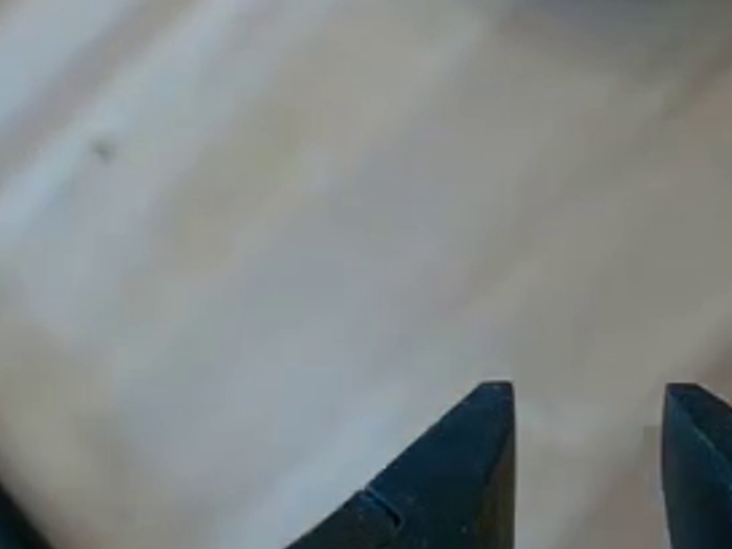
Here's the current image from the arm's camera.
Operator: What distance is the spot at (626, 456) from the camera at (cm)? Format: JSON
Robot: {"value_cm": 29.4}
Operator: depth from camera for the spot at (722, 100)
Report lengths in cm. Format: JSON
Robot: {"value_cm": 29.0}
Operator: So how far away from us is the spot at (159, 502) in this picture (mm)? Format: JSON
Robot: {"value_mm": 347}
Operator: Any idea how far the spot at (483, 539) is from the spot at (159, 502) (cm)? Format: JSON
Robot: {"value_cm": 29.5}
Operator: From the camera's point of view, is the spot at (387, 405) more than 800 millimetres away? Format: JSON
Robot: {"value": false}
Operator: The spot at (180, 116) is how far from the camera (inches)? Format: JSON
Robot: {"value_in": 13.8}
